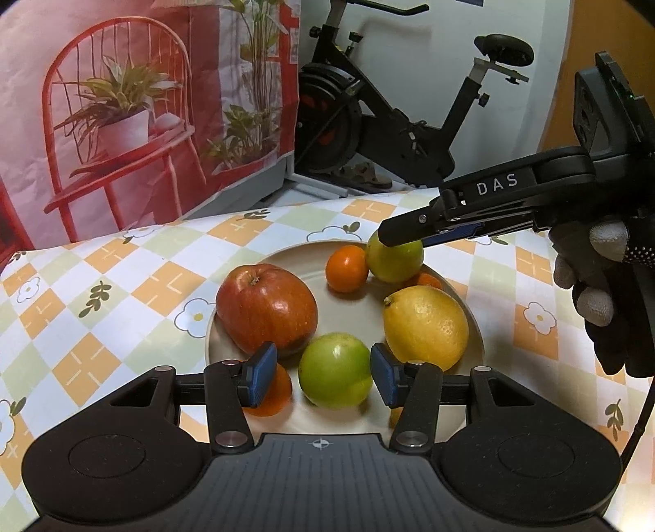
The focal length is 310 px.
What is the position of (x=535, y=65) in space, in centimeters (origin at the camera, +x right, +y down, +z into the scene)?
(88.5, -87.3, 79.6)

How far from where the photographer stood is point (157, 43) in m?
0.48

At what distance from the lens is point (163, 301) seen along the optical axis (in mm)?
247

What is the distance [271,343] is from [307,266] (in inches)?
5.04

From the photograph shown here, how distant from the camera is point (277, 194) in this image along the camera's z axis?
50.95 inches

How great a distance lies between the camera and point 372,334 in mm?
231

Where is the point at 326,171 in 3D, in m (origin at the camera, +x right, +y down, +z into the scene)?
(0.022, -0.471, 1.324)

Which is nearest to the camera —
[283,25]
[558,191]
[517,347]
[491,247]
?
[558,191]

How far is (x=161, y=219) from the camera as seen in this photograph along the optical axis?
2.504 feet

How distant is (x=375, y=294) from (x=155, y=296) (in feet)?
0.65

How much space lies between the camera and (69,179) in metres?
0.46

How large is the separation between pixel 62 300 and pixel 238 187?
0.85m

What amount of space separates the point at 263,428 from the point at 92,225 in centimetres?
67.7

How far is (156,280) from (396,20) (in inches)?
55.28

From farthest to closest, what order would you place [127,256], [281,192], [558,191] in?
[281,192] → [127,256] → [558,191]

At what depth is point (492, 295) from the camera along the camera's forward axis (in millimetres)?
271

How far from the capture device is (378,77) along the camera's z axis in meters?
1.17

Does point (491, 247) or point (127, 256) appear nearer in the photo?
point (127, 256)

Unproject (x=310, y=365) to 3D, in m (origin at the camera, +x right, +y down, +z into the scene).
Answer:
(-0.006, 0.047, 0.156)

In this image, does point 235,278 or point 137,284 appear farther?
point 137,284

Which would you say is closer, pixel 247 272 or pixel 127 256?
pixel 247 272

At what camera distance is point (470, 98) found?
0.83 m

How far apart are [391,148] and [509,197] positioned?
3.722 ft
